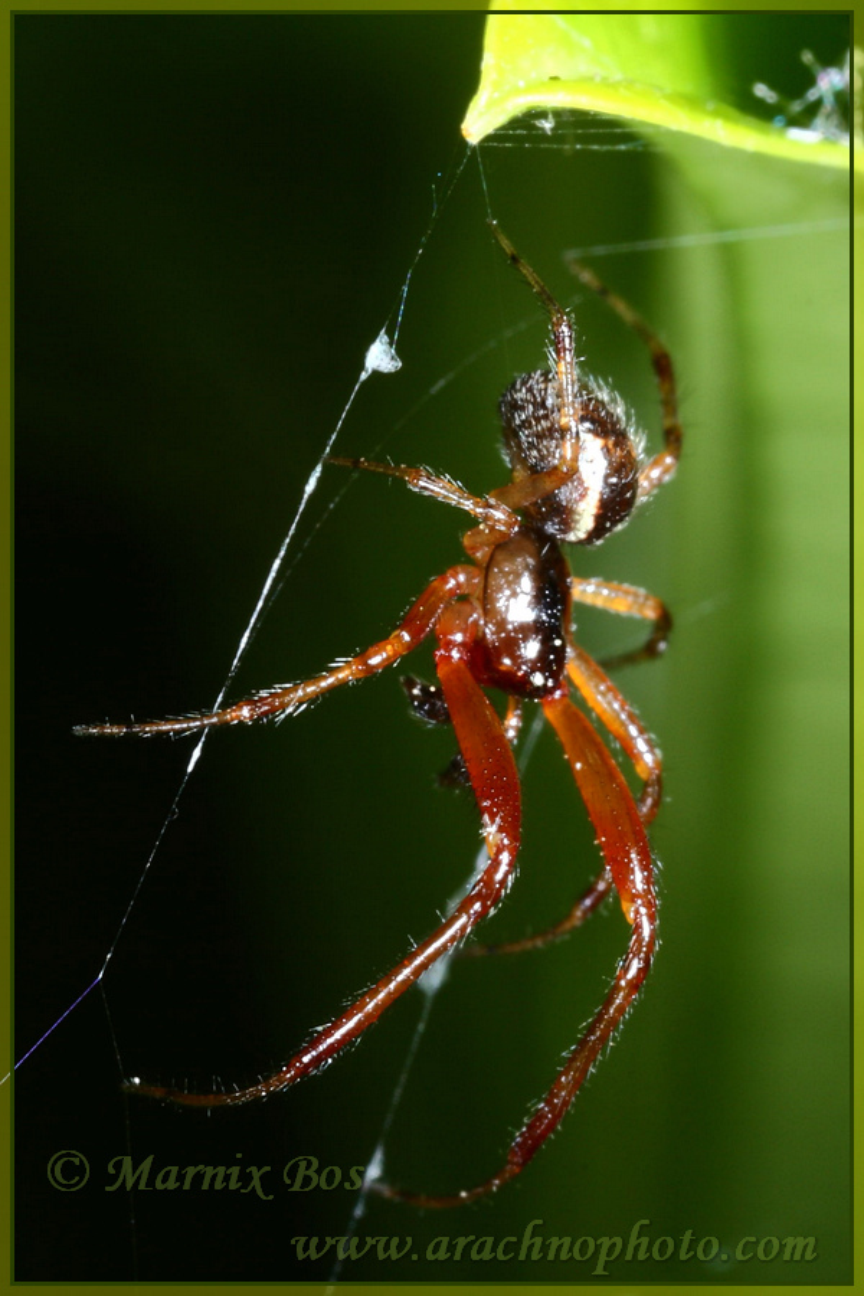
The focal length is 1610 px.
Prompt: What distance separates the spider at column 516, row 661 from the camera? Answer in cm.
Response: Close to 2.4 cm.

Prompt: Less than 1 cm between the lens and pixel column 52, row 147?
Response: No

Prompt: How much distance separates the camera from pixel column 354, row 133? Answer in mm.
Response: It's about 25 mm away.

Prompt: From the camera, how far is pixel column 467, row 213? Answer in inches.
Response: Maybe 0.9 in.

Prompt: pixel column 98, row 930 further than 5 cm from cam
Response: No

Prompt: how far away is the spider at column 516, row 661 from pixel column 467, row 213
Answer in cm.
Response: roughly 0.7 cm

